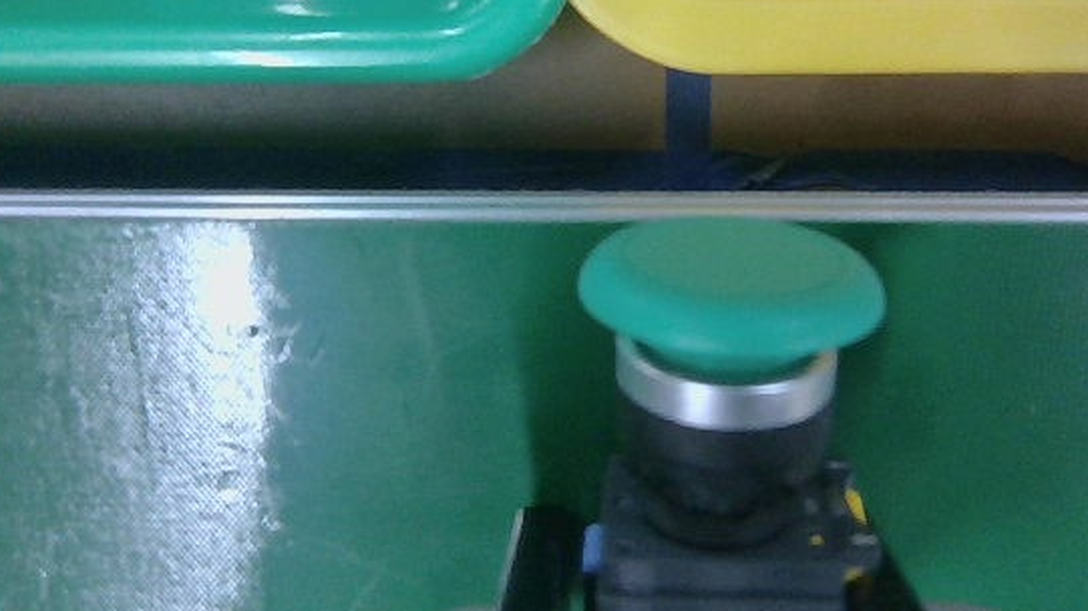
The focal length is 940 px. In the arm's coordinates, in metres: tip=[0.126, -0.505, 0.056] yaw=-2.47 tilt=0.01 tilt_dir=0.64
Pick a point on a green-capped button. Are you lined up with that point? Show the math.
Green-capped button: at (733, 296)
Going straight down, the gripper lands at: (688, 559)
Offset right in the image: about 0.004 m
Offset up in the image: about 0.052 m
Image right, in the arm's axes = (cos(yaw), sin(yaw)) = (cos(-2.47), sin(-2.47)) = (-0.783, -0.622)
Image up, in the arm's axes = (-sin(yaw), cos(yaw)) = (0.622, -0.783)
Move = offset right * image right + offset up * image up = 0.004 * (-0.783, -0.622) + 0.052 * (0.622, -0.783) = (0.029, -0.043) m
Goal = tip + move = (0.126, -0.505) + (0.029, -0.043) = (0.155, -0.548) m
Distance to move = sqrt(0.029^2 + (-0.043)^2) = 0.052 m
Lined up (within 0.02 m)? 0.052 >= 0.02, so no
